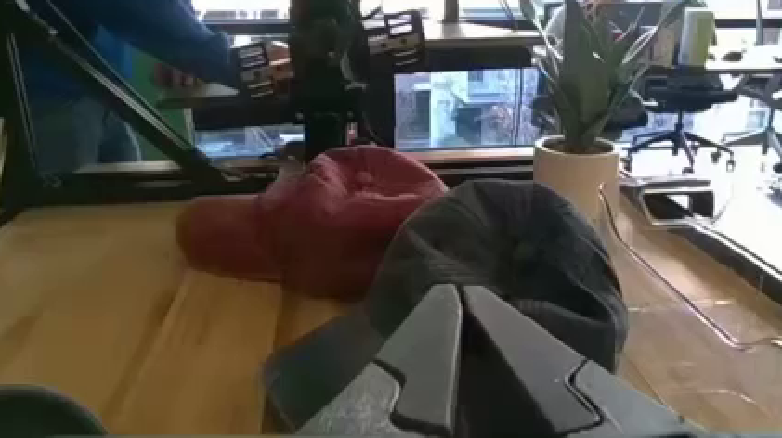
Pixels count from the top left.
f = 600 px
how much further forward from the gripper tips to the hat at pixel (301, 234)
36.8 cm.
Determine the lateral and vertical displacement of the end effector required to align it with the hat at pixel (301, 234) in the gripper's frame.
Left: 10.0 cm, down: 14.2 cm.
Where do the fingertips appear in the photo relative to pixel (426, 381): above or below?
Above.
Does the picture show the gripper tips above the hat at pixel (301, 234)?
No.
